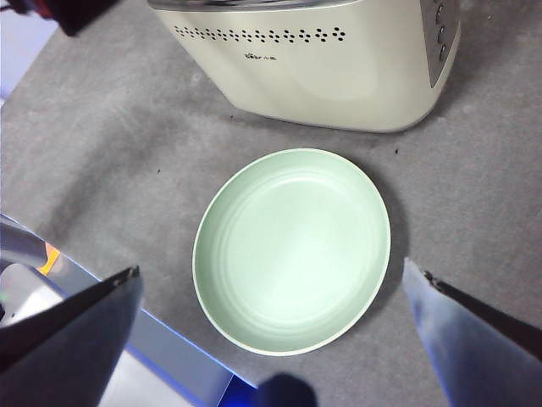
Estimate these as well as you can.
the plate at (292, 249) distance along gripper axis ... 22.0 centimetres.
the plate lateral offset from jaws ... Right: 1.5 centimetres.
